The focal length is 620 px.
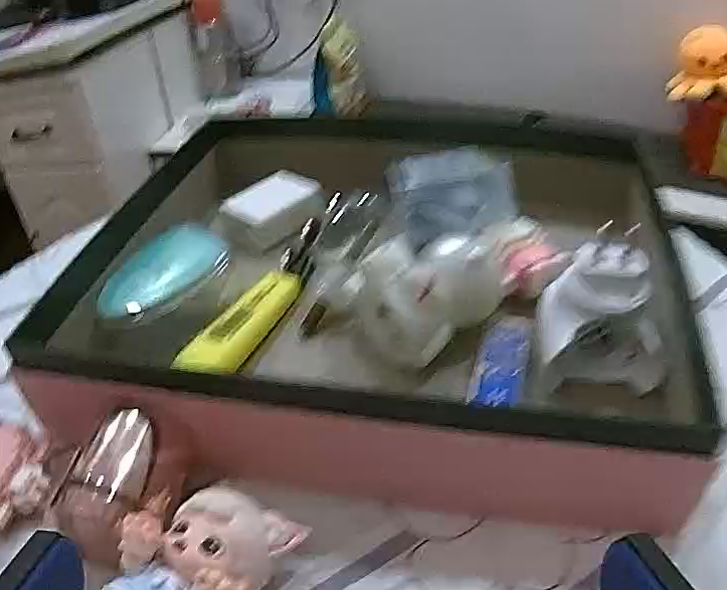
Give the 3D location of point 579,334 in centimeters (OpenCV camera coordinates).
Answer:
(9.0, 1.5, 24.8)

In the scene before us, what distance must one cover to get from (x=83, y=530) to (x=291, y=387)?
89 mm

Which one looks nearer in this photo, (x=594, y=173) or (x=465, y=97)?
(x=594, y=173)

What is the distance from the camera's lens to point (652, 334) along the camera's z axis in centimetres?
24.7

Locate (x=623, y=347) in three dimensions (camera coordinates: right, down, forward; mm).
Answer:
(111, 20, 247)

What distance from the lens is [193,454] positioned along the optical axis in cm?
23.4

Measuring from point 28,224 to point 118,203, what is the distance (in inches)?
10.74

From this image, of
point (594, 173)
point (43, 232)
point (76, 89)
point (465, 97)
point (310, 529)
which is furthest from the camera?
point (465, 97)

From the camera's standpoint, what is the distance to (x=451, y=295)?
266 mm

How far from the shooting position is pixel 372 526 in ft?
0.730

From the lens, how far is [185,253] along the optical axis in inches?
12.09

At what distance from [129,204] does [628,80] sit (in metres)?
1.240

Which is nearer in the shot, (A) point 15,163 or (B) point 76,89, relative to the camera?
(B) point 76,89

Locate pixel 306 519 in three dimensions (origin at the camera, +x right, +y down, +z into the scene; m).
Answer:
(-0.022, 0.086, 0.227)

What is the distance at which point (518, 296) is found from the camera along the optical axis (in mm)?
307

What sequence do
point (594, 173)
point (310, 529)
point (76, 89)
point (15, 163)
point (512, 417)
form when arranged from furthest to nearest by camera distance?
1. point (15, 163)
2. point (76, 89)
3. point (594, 173)
4. point (310, 529)
5. point (512, 417)

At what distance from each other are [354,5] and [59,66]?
2.197 ft

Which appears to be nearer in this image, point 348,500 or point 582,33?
point 348,500

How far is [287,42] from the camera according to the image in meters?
1.416

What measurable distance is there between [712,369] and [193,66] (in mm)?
1393

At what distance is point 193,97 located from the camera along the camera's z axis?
138.1 centimetres

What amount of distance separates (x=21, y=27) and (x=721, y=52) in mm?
1540

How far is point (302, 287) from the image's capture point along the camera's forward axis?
33.0cm
